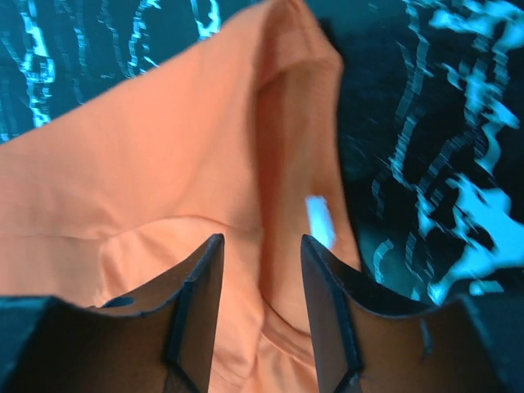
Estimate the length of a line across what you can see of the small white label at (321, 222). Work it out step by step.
True size: about 1.1 cm
Endpoints: (309, 225), (332, 220)
Apparent size = sqrt((332 - 309)^2 + (225 - 220)^2) = 24 px
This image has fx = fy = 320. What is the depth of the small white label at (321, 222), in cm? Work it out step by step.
Distance = focal length * true size / apparent size = 320 * 1.1 / 24 = 14.7 cm
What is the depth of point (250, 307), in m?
0.191
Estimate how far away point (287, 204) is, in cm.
17.7
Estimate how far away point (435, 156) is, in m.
0.135
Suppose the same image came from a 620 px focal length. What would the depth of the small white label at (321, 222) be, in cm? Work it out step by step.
Distance = focal length * true size / apparent size = 620 * 1.1 / 24 = 28.4 cm
